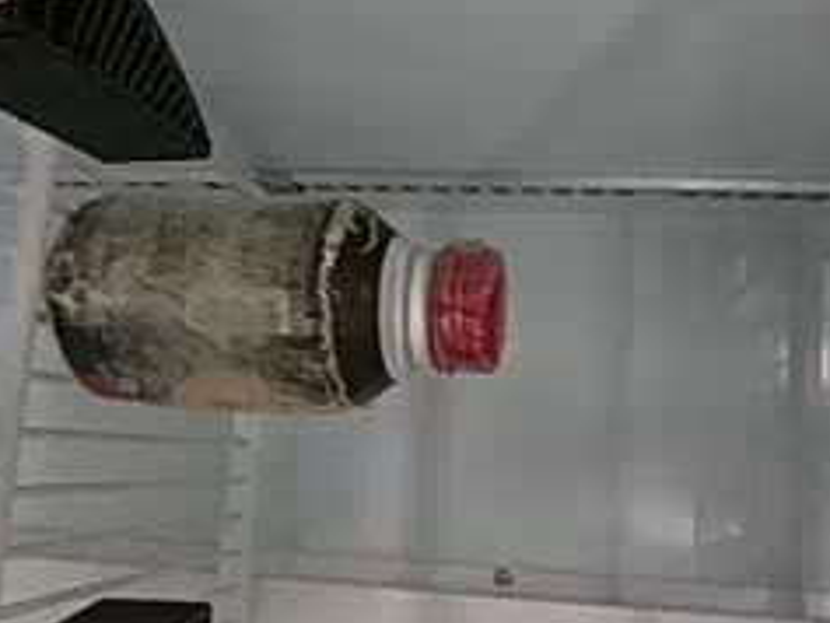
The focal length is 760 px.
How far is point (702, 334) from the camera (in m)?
0.37
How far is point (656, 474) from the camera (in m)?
0.36
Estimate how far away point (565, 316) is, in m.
0.38
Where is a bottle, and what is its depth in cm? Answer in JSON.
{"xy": [236, 302], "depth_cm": 20.6}
